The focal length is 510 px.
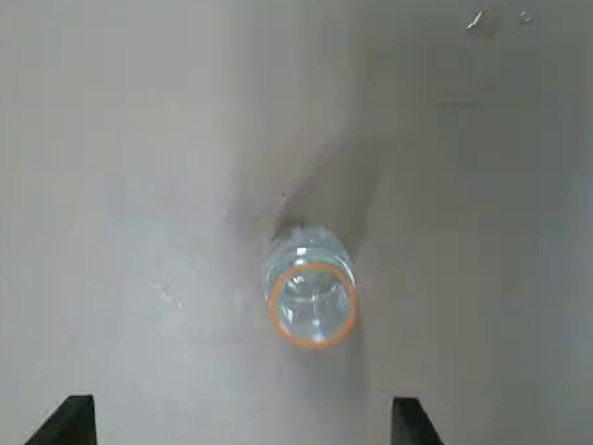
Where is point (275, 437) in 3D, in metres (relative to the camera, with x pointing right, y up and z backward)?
(-0.015, -0.156, -0.357)

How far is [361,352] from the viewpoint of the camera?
1.150 ft

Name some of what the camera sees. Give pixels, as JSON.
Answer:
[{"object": "glass bottle", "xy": [310, 293]}]

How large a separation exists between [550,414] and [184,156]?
0.312 m

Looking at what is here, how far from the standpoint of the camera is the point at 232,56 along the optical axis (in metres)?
0.324

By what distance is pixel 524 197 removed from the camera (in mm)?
339

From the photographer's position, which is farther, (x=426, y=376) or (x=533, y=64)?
(x=426, y=376)

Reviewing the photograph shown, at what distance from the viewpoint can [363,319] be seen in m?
0.348

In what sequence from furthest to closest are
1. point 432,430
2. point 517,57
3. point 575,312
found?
point 575,312 → point 517,57 → point 432,430

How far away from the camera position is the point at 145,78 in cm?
32.5

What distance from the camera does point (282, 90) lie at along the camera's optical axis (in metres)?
0.327

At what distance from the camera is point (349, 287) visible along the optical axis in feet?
0.812

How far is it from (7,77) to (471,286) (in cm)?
33.9

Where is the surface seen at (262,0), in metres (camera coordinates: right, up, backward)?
(-0.022, 0.140, -0.321)

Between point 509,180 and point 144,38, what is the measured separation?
0.254 m

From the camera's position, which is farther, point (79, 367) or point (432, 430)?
point (79, 367)

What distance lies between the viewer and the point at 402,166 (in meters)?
0.335

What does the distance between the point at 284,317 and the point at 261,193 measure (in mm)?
111
